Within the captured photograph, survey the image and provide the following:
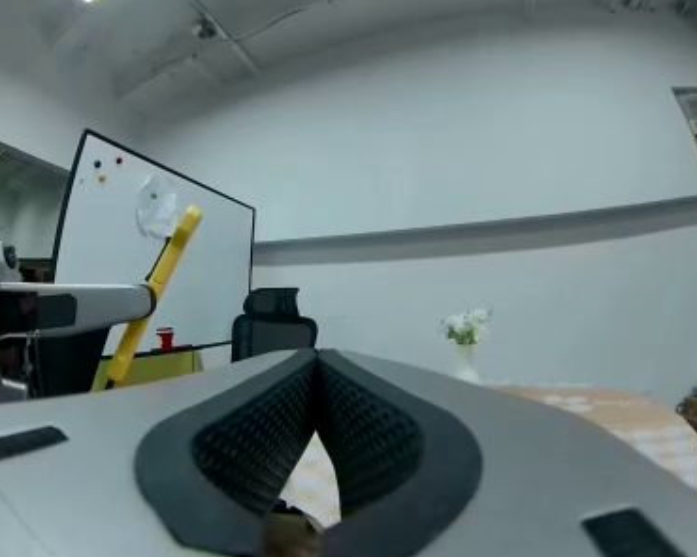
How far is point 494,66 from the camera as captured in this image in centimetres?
139.6

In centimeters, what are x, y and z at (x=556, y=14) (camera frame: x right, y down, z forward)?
(156.8, -176.5, 122.9)

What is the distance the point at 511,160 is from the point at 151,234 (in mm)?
1878

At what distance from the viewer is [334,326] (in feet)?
5.896

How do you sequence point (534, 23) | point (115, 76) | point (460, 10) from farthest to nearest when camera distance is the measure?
point (115, 76) → point (460, 10) → point (534, 23)

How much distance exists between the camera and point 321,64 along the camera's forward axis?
1.786 meters

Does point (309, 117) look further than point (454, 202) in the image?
Yes

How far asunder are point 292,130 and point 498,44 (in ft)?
5.190

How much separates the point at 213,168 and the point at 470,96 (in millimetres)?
1985

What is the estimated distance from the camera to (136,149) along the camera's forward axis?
2.437m

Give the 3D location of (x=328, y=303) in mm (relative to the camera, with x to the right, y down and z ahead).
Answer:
(-123, 162, 1813)

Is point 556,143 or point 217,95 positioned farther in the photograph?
point 217,95

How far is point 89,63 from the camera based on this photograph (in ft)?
5.397

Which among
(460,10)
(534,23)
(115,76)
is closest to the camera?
(534,23)

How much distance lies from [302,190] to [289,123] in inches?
22.85

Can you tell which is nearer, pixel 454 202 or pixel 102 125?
pixel 454 202

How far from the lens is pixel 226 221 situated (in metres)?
1.579

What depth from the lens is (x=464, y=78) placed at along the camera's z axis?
4.785 feet

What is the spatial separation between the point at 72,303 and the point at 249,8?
2.562m

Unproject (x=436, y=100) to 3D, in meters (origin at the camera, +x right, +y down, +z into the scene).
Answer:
(0.572, -1.082, 1.513)

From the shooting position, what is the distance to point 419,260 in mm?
1660

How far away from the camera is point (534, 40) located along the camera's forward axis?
4.272 feet

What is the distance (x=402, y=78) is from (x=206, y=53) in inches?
62.13
